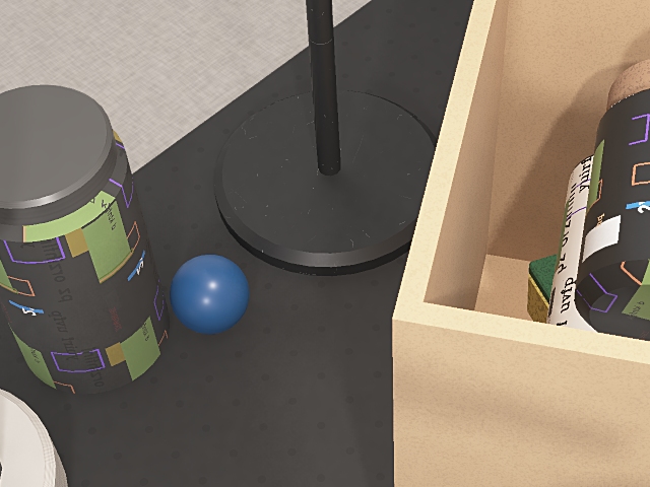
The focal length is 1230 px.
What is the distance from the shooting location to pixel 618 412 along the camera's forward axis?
374 mm

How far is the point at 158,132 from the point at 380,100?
1291 millimetres

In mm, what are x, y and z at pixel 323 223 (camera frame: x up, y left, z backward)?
(10, 1, -644)

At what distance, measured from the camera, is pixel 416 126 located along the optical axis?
683 mm

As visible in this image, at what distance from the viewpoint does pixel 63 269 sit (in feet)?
1.716

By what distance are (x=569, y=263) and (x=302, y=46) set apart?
5.265ft

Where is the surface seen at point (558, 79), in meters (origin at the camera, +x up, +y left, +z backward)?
(0.071, -0.101, -0.536)

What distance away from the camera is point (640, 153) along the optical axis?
0.434m

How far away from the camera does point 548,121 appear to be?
557 millimetres

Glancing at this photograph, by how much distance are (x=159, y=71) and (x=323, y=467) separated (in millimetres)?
1529

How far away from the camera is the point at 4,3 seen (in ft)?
7.069

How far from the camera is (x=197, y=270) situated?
23.74 inches

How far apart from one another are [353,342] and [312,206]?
0.260ft

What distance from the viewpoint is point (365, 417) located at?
594 millimetres

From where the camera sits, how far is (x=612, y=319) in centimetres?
43.1

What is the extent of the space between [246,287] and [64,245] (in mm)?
124

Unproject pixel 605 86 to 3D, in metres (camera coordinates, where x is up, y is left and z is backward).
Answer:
(0.068, -0.121, -0.532)

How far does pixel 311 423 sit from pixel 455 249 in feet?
0.576
